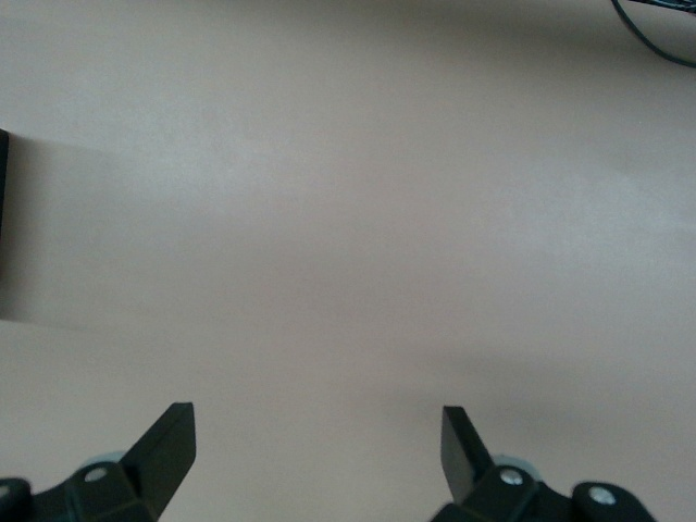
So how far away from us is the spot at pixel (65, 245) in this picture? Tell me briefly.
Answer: 0.583 m from the camera.
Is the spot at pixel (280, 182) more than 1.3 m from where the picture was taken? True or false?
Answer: False.
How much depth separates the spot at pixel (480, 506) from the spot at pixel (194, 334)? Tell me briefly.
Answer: Approximately 0.497 m.
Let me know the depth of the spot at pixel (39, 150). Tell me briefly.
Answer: Roughly 0.573 m from the viewpoint.
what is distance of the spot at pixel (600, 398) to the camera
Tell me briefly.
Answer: Looks like 0.605 m.
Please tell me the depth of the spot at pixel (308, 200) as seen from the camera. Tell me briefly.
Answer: Roughly 0.581 m.
